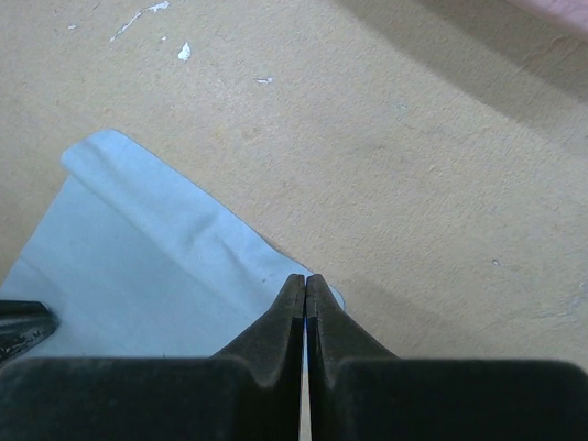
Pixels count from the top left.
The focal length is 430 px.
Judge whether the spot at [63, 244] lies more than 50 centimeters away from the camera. No.
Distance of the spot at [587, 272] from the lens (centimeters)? 16.0 centimeters.
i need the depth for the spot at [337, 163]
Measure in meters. 0.176 meters.
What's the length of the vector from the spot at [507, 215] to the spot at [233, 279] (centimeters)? 11.4 centimeters.
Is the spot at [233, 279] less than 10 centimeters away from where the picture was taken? No.
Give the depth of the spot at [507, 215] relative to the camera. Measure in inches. 6.5 inches.
